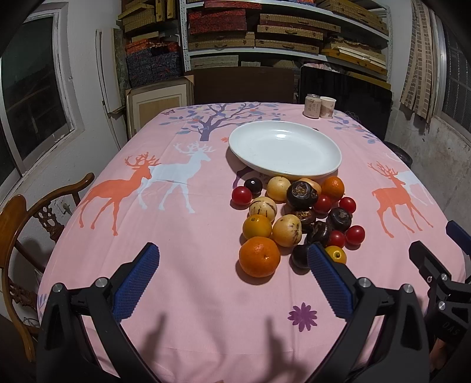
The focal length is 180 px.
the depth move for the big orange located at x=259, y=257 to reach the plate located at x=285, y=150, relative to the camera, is farther
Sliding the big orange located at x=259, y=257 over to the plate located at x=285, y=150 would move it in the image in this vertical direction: up.
